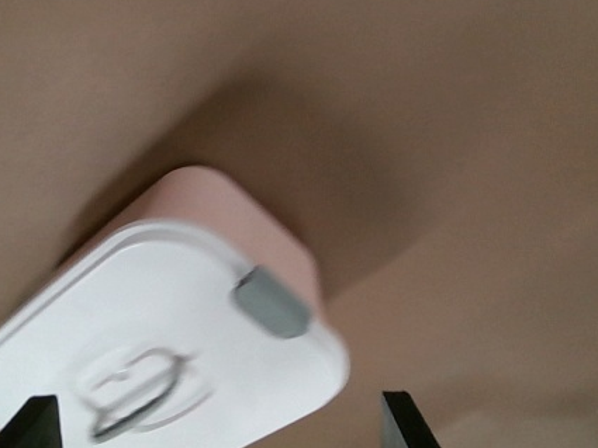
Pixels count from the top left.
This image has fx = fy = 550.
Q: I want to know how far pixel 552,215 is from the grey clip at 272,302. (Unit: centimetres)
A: 31.2 cm
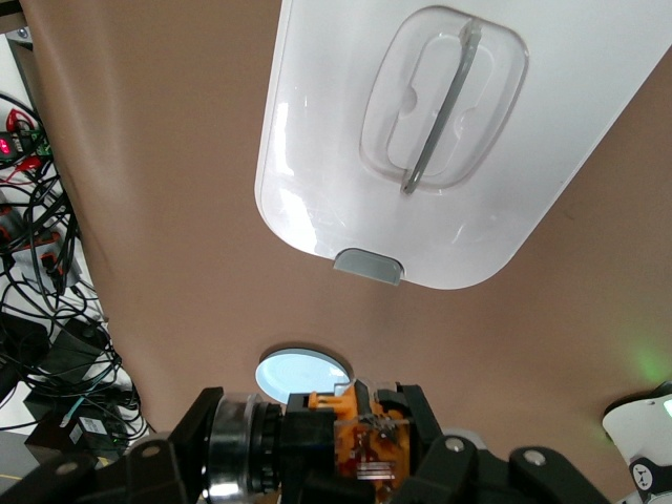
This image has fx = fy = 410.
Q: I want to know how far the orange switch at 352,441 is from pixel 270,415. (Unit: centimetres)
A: 2.9 cm
